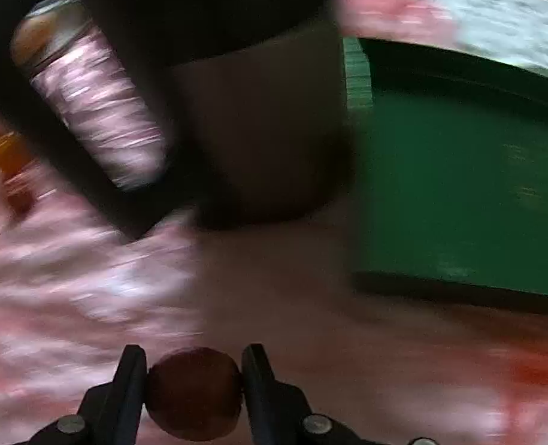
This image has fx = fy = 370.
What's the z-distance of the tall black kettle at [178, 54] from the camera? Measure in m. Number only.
0.128

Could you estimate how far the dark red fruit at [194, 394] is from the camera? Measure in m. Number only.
0.101

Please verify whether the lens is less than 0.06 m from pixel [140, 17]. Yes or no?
no

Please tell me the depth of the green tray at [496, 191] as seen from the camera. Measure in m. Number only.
0.252

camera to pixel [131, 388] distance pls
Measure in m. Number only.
0.088

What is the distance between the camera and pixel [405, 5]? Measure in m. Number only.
0.358

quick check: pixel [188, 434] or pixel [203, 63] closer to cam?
pixel [188, 434]

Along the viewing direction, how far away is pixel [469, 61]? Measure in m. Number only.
0.289

